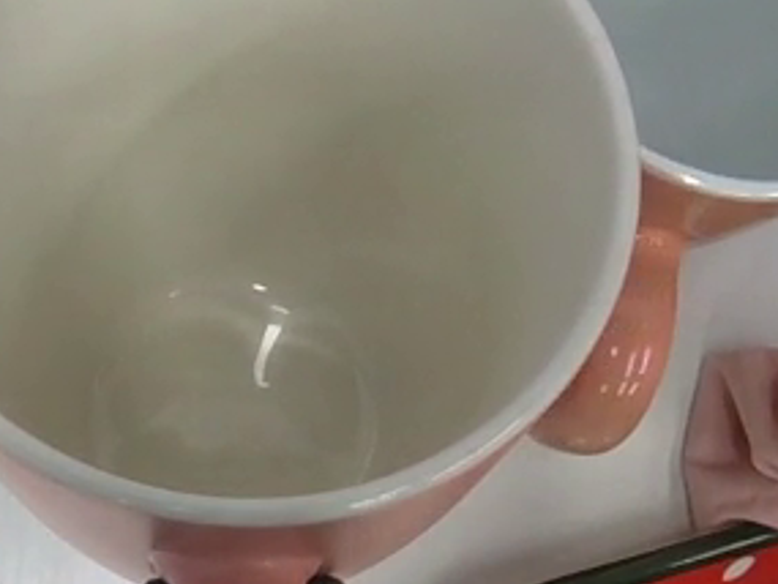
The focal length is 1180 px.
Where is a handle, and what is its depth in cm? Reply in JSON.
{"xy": [601, 407], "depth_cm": 20.4}
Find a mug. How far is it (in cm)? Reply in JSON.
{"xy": [238, 129], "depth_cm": 16.5}
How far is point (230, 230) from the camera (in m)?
0.181
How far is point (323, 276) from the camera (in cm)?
18.4
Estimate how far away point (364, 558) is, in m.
0.129
